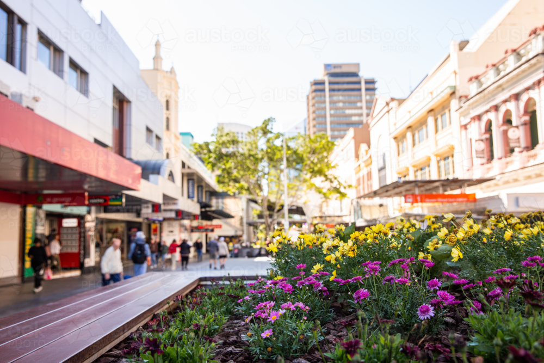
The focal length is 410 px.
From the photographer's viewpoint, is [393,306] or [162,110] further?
[162,110]

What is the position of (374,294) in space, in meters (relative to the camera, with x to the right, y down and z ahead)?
(0.82, 0.90, 3.24)

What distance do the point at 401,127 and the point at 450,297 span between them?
30.1m

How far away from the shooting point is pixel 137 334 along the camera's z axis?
3.79 meters

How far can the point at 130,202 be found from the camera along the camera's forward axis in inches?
817

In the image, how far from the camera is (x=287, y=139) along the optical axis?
27703mm

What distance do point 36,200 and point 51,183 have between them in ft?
11.0

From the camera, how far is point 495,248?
11.7 feet

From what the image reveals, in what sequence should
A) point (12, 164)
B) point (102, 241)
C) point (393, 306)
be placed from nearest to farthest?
1. point (393, 306)
2. point (12, 164)
3. point (102, 241)

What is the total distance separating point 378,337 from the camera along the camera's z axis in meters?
2.42

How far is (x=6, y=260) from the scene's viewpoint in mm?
14508

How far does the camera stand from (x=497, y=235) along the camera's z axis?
145 inches

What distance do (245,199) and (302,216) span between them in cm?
1176

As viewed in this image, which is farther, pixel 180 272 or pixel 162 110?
pixel 162 110

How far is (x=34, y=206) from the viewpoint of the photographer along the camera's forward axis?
52.3ft

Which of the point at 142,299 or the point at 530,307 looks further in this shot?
the point at 142,299

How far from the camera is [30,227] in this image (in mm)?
15828

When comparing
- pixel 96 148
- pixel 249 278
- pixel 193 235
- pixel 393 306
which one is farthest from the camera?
pixel 193 235

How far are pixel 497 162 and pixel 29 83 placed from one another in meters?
19.0

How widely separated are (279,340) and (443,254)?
2.03m

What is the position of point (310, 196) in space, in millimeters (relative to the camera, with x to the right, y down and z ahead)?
(4328, 1719, 45875)

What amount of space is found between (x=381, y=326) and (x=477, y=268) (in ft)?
5.94

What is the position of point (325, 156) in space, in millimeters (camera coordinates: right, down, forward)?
(3493, -1631, 26500)
